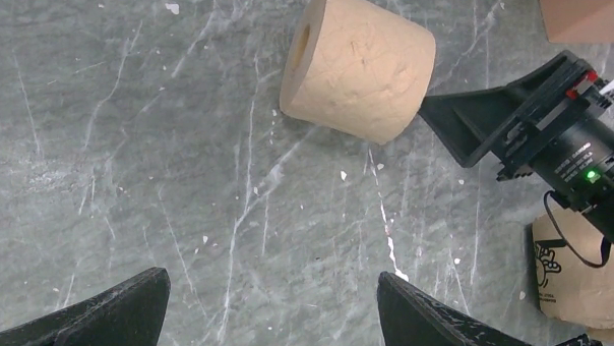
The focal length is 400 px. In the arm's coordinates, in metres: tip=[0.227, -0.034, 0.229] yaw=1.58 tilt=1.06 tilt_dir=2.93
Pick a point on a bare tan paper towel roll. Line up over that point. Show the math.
Bare tan paper towel roll: pixel (360, 63)
Where the gripper would land: (204, 286)
Offset right in the picture ≈ 0.107 m
Offset up in the picture ≈ 0.180 m
Picture right, in the arm's axes = (cos(yaw), sin(yaw)) = (cos(1.58), sin(1.58)) = (-0.009, 1.000)
Picture up, in the arm's axes = (-sin(yaw), cos(yaw)) = (-1.000, -0.009)
Move = offset right * picture right + offset up * picture up = 0.107 * (-0.009, 1.000) + 0.180 * (-1.000, -0.009) = (-0.181, 0.105) m
New position = tip + move = (0.227, -0.034) + (-0.181, 0.105) = (0.046, 0.071) m
Distance to move = sqrt((-0.181)^2 + 0.105^2) = 0.209 m
Lined up to begin with (within 0.02 m)? 0.209 >= 0.02, so no
